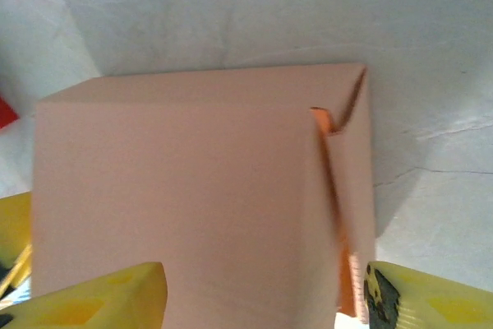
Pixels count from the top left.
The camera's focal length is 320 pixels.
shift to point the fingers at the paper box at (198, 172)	Left 2.2cm, then up 2.0cm
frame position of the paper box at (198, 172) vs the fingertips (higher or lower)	Higher
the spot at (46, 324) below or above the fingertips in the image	Below
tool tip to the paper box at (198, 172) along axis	2.8cm
